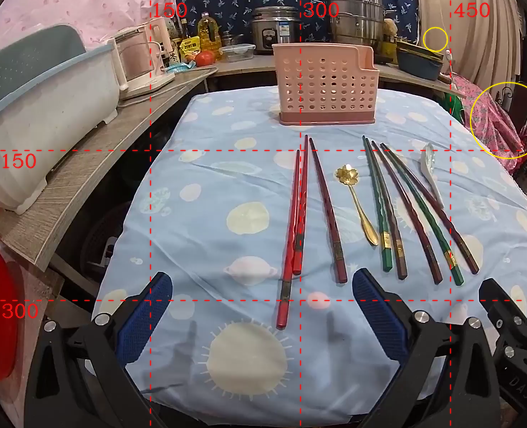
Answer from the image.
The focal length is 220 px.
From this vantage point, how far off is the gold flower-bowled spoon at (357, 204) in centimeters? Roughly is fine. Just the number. 23
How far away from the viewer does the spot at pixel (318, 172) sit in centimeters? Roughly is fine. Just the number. 27
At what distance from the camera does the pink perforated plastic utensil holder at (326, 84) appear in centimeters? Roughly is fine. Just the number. 31
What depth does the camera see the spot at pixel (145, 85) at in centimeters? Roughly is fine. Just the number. 48
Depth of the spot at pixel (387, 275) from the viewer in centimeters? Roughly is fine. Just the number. 17
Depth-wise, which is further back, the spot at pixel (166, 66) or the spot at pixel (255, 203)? spot at pixel (166, 66)
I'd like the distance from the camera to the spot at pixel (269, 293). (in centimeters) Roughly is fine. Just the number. 18
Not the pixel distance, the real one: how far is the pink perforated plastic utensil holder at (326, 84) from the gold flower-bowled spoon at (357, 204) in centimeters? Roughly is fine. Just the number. 22
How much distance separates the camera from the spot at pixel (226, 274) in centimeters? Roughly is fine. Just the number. 19
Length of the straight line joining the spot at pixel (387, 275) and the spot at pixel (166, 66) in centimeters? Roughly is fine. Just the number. 109
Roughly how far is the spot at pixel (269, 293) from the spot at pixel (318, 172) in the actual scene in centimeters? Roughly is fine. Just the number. 17
